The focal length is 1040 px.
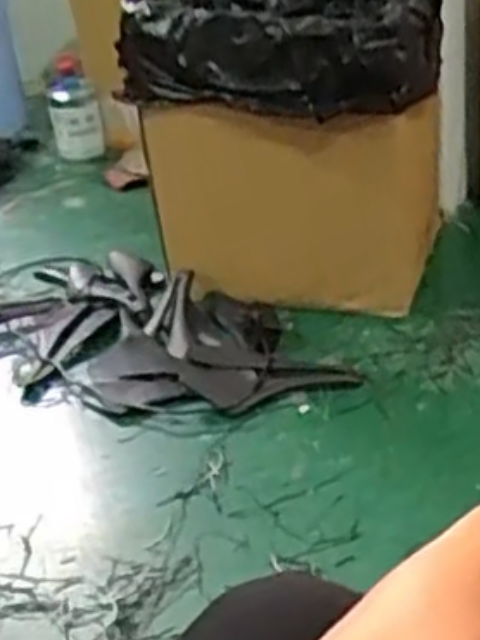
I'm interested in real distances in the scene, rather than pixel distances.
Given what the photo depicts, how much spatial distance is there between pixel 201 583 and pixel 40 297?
0.697 metres

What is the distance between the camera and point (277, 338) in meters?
1.419

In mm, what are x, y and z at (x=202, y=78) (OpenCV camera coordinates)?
(-45, -300, 1318)

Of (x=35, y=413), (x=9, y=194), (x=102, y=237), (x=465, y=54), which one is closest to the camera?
(x=35, y=413)

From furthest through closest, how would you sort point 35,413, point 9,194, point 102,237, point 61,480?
point 9,194 → point 102,237 → point 35,413 → point 61,480

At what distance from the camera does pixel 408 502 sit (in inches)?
45.14

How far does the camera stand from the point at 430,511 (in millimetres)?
1146

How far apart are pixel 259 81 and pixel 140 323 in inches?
14.93

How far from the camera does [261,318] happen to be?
4.861 ft

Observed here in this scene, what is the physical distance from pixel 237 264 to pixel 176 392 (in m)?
0.239

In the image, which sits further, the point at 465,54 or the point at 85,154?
the point at 85,154

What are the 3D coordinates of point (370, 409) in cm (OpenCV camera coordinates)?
(16.4, 11.3, 129.3)

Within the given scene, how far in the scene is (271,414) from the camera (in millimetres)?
1298

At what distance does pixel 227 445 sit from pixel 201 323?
10.55 inches

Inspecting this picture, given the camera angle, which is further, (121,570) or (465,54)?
(465,54)

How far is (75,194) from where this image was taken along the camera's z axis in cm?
197.6

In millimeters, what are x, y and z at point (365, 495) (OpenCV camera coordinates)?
(142, 200, 1157)

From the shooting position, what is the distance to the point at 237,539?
1115 mm

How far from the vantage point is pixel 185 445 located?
4.150 ft

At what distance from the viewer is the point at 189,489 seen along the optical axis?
1.215 meters

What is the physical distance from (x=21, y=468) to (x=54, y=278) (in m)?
0.474

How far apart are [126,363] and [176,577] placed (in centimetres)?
39.2

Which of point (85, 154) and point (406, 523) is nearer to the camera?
point (406, 523)
